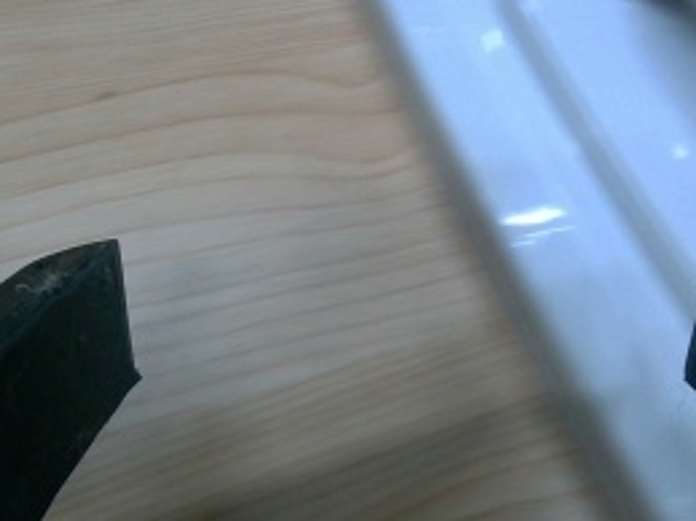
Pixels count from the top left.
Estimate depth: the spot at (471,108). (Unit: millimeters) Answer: 157
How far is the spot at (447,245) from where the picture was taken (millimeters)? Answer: 139
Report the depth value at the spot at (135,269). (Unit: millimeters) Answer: 132
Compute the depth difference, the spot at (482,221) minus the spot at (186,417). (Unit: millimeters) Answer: 23
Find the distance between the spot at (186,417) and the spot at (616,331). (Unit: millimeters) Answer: 96
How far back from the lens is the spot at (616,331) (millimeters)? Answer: 133
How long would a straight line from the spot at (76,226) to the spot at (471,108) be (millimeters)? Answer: 104
